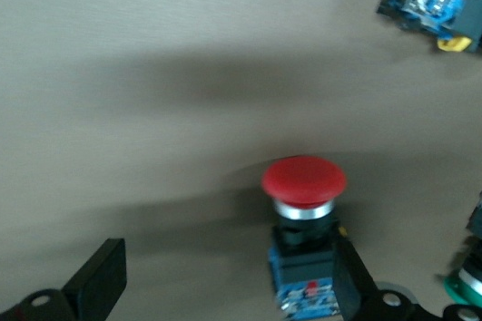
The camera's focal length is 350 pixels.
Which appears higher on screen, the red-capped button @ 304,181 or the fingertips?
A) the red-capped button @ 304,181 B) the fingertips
A) the red-capped button @ 304,181
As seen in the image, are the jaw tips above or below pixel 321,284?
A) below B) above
B) above
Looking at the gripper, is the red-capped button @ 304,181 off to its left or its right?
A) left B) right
B) right
